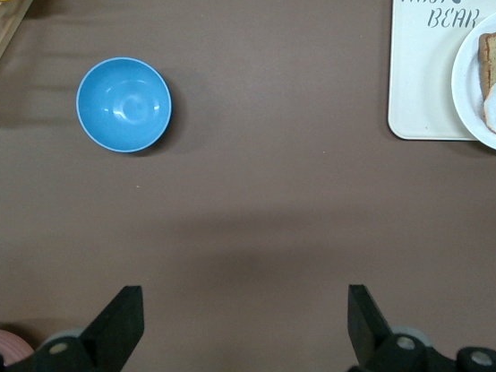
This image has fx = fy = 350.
Q: which way to nudge the arm for the round blue bowl at (124, 104), left or right
A: left
Q: What vertical jog, in the end effector's frame, puts the fingertips in line with the round blue bowl at (124, 104)? I need it in cm.
A: up: 11.6
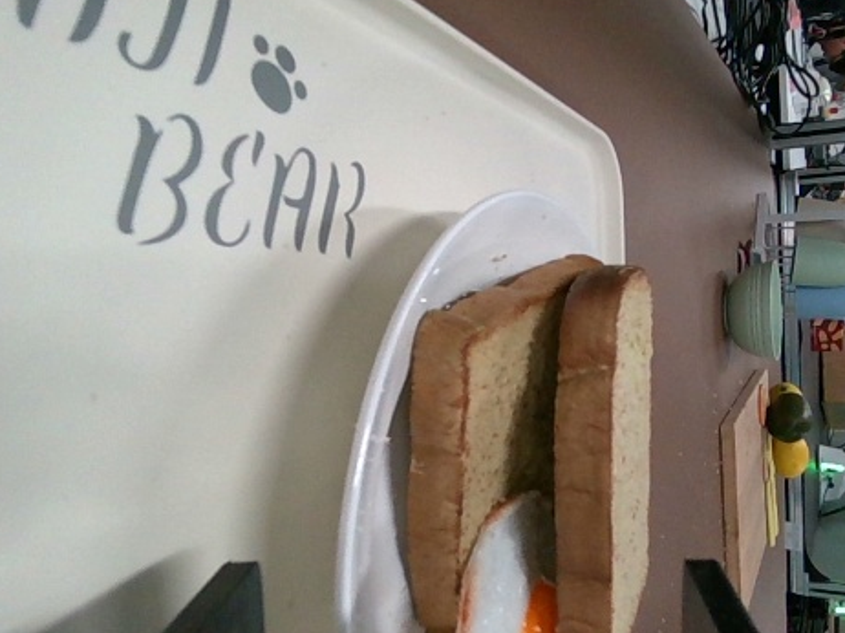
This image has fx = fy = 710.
Q: which way to nudge the arm for the plate at (377, 410), left or right
A: left
Q: What vertical jog, in the end effector's frame, puts the fingertips in line with the darker slice at (469, 447)? I need it in cm.
A: up: 1.6
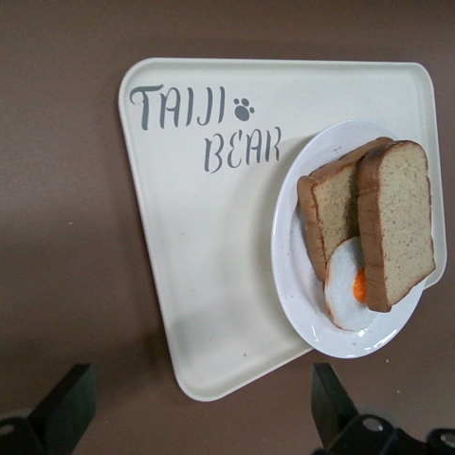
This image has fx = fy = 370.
Q: which way to nudge the arm for the fried egg at (347, 293), left or right
A: right
